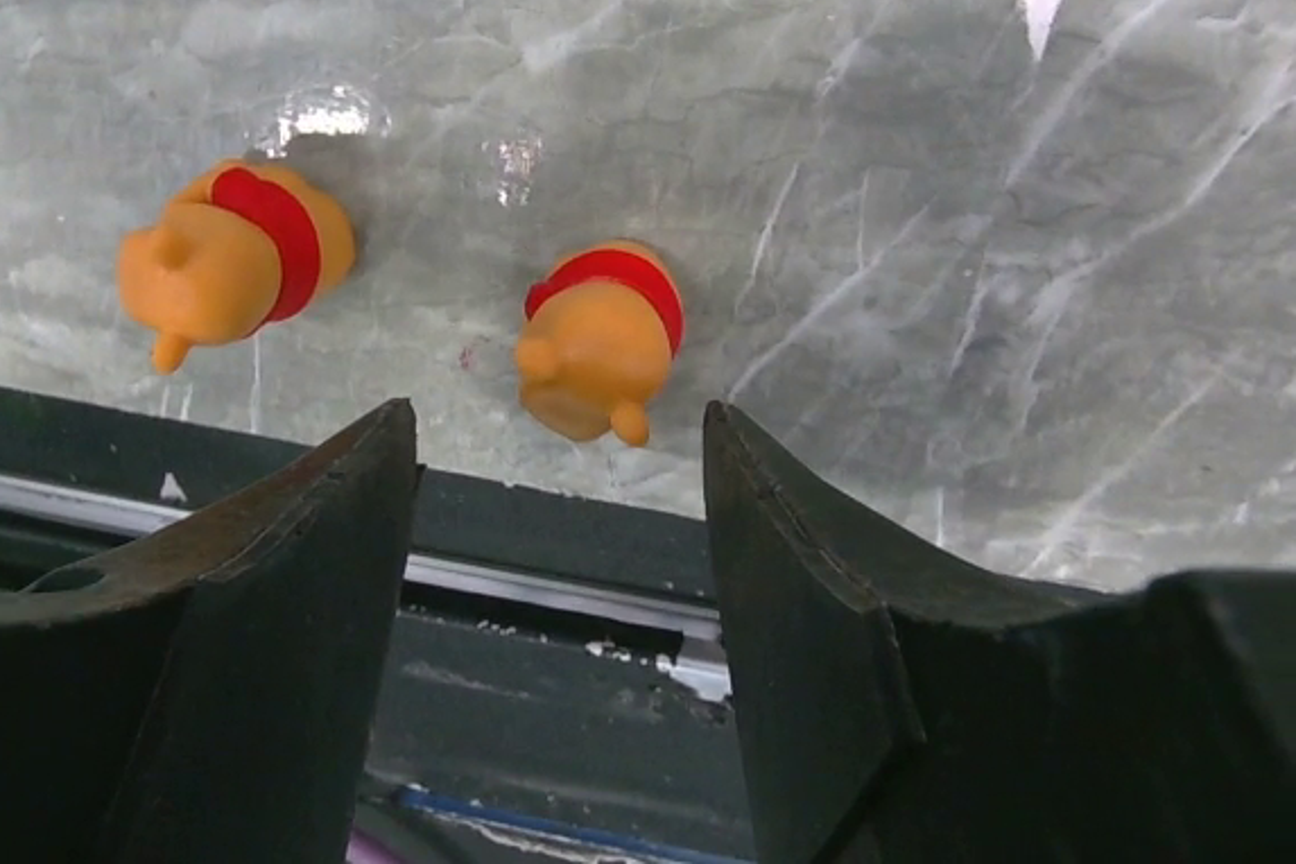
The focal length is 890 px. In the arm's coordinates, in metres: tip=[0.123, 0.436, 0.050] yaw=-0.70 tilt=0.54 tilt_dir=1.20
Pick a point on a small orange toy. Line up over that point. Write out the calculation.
Small orange toy: pixel (600, 342)
Where the gripper would land: (558, 426)
Gap right in the image ≈ 0.008 m
Gap up in the image ≈ 0.018 m
Image right, in the arm's axes = (cos(yaw), sin(yaw)) = (cos(-0.70), sin(-0.70)) = (0.765, -0.644)
Image up, in the arm's axes = (-sin(yaw), cos(yaw)) = (0.644, 0.765)
Move = gap right * image right + gap up * image up = 0.008 * (0.765, -0.644) + 0.018 * (0.644, 0.765) = (0.018, 0.009) m
Target = tip + move = (0.123, 0.436) + (0.018, 0.009) = (0.141, 0.445) m
Length of the move = sqrt(0.018^2 + 0.009^2) = 0.02012 m
Lined up before the move (within 0.02 m)? 0.02012 >= 0.02, so no
